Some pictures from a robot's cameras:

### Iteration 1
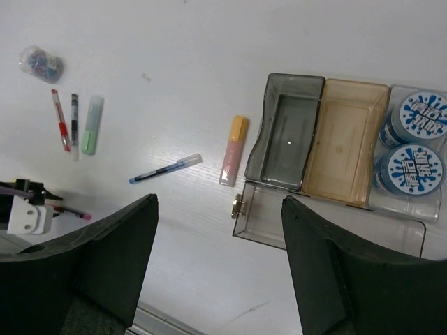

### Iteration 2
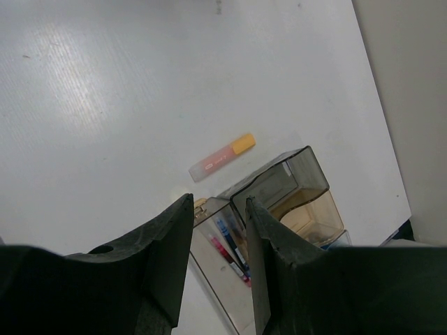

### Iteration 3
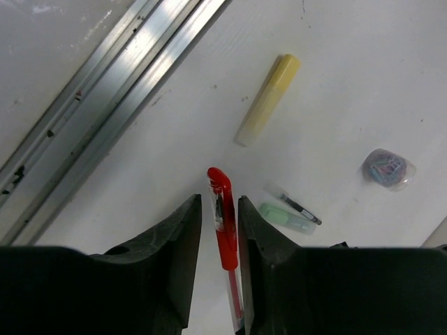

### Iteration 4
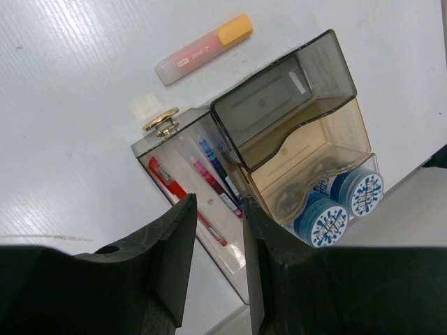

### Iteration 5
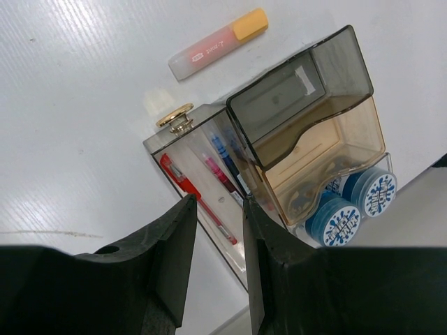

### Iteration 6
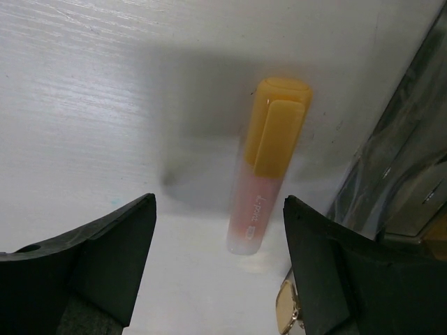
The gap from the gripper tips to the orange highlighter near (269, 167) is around 3.6 cm.
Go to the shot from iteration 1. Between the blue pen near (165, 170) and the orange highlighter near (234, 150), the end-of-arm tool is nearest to the orange highlighter.
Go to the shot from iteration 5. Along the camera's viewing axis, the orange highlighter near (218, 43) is 27.8 cm out.
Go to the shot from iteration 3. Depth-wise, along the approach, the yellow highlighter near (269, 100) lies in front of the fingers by 19.0 cm.
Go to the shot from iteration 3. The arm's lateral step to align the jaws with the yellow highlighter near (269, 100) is 5.2 cm to the right.
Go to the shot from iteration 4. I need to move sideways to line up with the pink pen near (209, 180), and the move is 1.8 cm to the left.
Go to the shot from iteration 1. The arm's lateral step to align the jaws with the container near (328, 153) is 15.5 cm to the right.
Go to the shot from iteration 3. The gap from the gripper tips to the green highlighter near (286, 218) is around 28.3 cm.
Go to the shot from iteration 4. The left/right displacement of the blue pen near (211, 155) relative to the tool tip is 1.6 cm to the left.
